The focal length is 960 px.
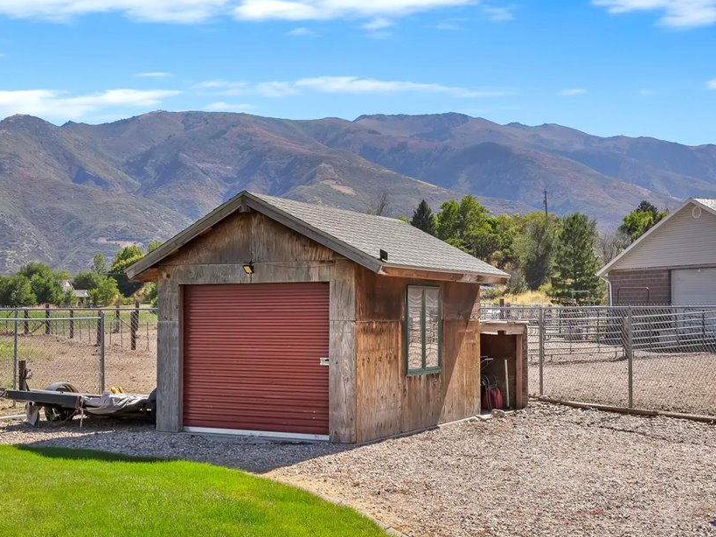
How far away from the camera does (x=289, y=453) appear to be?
13.3 m

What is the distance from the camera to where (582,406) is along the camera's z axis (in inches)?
739

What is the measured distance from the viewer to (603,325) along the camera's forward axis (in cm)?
3672

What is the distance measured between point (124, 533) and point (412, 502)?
3.30m

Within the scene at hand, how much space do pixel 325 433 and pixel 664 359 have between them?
665 inches

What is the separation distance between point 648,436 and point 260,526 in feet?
28.5

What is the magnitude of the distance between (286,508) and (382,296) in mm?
5796

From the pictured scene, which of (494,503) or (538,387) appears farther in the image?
(538,387)

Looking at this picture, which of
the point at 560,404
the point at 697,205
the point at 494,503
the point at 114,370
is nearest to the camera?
the point at 494,503

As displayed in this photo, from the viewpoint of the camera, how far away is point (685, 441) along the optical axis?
15066mm

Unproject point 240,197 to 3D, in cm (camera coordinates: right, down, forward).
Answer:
(-178, -108, 1455)

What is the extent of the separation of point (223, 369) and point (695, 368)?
1503 centimetres

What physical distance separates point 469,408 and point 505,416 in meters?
0.81

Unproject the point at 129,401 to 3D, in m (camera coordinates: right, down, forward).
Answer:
(-3.87, 2.25, 16.13)

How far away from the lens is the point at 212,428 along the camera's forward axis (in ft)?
49.9

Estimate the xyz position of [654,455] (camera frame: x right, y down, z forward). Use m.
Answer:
(4.14, 2.61, 13.69)

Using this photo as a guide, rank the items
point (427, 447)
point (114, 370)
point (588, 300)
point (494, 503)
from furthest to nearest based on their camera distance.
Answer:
1. point (588, 300)
2. point (114, 370)
3. point (427, 447)
4. point (494, 503)

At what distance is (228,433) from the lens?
49.3 ft

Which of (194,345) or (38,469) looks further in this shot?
(194,345)

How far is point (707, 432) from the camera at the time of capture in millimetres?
15892

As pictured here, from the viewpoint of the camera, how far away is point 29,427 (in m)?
16.1

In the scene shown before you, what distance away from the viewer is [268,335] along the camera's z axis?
14.9 metres
